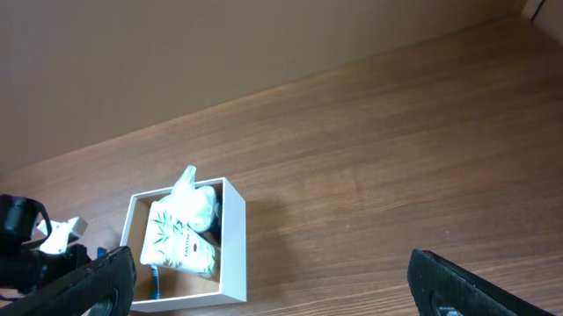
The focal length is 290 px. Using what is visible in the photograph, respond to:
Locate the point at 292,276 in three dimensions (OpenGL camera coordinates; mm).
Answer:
(22, -197, -471)

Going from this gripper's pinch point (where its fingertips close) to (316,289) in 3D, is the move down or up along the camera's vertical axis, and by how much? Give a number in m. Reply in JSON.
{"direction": "down", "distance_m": 0.175}

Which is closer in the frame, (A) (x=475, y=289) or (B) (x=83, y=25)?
(A) (x=475, y=289)

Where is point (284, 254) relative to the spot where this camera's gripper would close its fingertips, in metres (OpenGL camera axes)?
(0.010, -0.135, -0.398)

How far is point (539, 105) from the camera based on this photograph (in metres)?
0.522

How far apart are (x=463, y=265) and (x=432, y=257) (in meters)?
0.424

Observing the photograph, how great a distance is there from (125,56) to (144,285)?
1.508 ft

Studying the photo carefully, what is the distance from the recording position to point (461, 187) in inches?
18.82

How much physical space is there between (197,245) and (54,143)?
0.621 metres

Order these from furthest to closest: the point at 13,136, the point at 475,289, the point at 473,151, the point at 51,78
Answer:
1. the point at 13,136
2. the point at 51,78
3. the point at 473,151
4. the point at 475,289

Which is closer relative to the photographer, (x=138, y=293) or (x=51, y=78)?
(x=138, y=293)

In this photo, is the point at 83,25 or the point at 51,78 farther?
the point at 51,78

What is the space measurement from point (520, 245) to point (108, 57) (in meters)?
0.808

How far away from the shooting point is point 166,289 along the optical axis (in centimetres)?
51.2

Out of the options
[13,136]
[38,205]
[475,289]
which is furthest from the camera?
[13,136]

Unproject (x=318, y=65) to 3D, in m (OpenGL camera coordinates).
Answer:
(0.098, 0.225, -0.700)

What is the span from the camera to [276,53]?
2.134 feet

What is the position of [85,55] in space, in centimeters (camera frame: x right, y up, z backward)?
(-39.9, 20.9, -58.3)

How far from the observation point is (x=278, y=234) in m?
0.516

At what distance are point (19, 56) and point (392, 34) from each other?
31.21 inches

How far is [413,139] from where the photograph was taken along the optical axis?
21.66 inches

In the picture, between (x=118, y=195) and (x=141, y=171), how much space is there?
7.4 centimetres

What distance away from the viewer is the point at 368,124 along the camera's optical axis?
0.596m

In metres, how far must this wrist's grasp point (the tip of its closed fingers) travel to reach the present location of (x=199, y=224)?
0.383

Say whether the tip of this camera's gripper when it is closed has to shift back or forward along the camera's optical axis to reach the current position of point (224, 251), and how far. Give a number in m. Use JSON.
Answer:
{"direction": "forward", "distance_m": 0.327}

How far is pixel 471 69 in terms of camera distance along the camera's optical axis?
604 mm

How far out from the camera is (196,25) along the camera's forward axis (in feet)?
1.871
